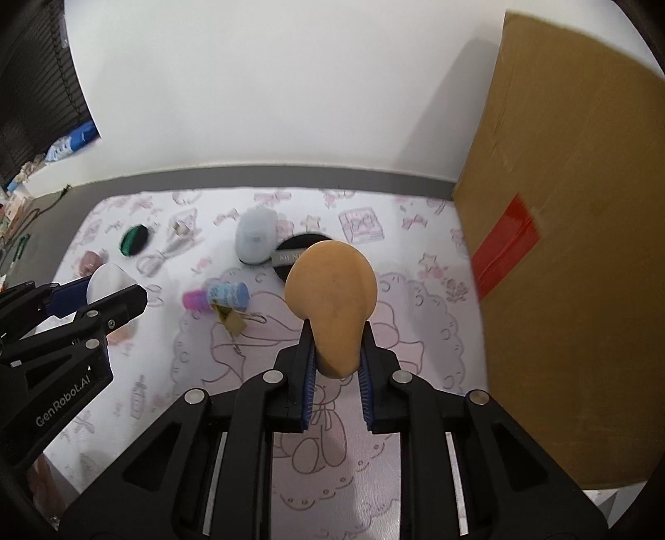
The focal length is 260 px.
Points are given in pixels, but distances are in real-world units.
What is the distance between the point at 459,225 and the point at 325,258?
0.193 metres

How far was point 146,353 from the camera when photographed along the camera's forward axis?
0.168 metres

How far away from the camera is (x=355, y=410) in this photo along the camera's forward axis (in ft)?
0.508

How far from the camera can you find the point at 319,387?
0.537ft

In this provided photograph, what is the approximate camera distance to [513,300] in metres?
0.145

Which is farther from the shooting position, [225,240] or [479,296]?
[225,240]

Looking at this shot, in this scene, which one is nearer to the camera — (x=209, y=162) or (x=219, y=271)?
(x=219, y=271)

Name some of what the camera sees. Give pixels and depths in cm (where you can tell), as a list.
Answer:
- orange makeup sponge (333, 291): 10.9 cm
- brown cardboard box (574, 270)

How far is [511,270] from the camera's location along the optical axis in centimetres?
14.9

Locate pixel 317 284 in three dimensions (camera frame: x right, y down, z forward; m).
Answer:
(-0.007, 0.009, 0.112)

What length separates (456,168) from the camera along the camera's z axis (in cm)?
27.5

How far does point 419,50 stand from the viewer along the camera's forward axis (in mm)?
166

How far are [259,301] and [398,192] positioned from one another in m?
0.186

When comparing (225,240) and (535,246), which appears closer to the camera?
(535,246)

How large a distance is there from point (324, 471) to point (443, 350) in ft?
0.411

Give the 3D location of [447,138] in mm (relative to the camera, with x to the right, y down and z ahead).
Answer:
(127, -140, 243)

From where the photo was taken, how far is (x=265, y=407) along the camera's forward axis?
0.209 ft

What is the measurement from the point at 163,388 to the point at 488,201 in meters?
0.309
